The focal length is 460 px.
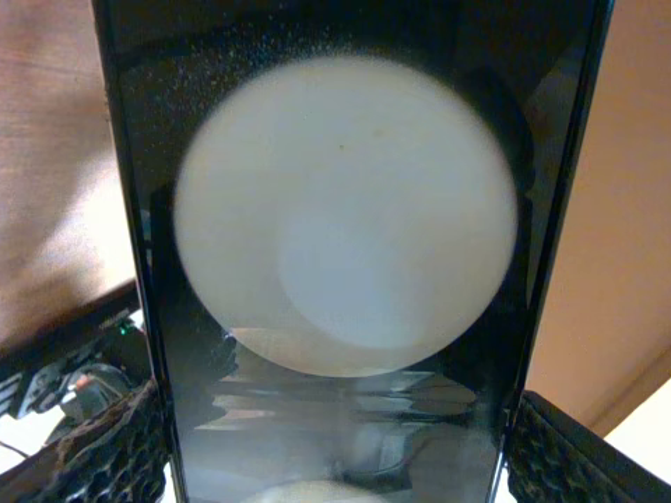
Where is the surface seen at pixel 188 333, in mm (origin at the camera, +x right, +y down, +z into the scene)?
(-28, 16, 87)

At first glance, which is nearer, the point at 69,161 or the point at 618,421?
the point at 69,161

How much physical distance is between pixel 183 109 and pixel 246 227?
21 millimetres

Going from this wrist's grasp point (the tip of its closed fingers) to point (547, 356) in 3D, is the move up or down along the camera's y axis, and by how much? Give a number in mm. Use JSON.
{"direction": "down", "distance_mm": 174}

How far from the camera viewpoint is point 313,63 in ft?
0.224

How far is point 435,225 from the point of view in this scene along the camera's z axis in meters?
0.076

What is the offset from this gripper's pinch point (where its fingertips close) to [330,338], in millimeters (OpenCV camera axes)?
(-2, -18, -10)

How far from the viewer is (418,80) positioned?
0.068 metres

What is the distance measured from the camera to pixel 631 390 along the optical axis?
85.8 centimetres

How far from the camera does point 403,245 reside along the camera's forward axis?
7.8cm

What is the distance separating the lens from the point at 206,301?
0.084 metres

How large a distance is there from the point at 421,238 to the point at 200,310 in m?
0.042

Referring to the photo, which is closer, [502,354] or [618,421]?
[502,354]

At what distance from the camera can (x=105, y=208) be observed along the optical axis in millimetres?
369

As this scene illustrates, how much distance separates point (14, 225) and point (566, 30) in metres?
0.328

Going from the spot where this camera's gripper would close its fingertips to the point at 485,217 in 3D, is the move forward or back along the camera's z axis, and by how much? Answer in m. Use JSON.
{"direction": "back", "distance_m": 0.019}

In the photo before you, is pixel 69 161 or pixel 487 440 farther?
pixel 69 161

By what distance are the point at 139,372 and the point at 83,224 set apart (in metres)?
0.173

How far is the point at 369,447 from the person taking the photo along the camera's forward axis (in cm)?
9.7

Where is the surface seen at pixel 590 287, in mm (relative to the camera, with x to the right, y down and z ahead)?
(479, 67, 837)

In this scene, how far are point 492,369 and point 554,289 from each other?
2.811ft

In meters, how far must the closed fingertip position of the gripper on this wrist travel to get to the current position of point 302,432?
0.009

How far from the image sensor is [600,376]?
87.1 centimetres

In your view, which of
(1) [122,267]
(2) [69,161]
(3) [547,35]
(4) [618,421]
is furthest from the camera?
(4) [618,421]

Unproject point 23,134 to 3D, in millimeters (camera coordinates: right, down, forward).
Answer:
(-172, -64, 253)

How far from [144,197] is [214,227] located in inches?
0.49

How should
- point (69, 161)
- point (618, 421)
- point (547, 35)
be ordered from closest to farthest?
point (547, 35) < point (69, 161) < point (618, 421)
